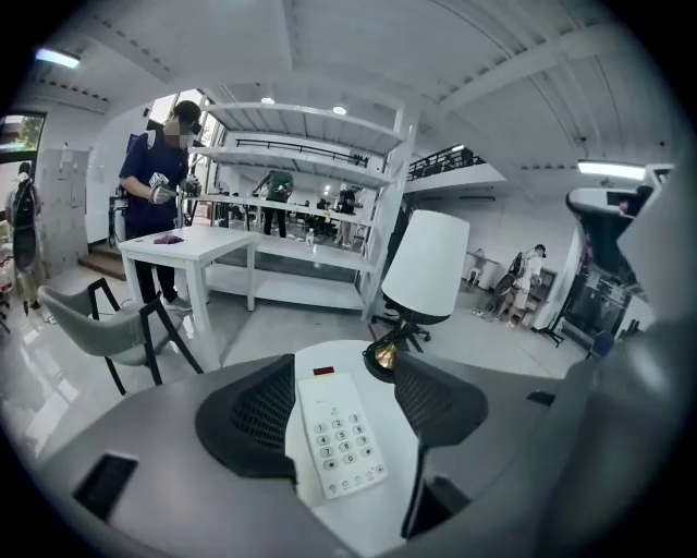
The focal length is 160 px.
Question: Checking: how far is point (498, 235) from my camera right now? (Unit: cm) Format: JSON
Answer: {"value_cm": 335.3}

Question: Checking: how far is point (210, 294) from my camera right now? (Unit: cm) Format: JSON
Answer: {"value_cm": 150.5}

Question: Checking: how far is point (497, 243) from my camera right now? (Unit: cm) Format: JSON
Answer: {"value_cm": 339.6}

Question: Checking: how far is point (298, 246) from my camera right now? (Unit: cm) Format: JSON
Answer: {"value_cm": 167.6}

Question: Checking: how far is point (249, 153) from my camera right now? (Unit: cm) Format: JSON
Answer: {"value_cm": 105.1}

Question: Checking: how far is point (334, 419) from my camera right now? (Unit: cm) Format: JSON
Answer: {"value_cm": 20.7}

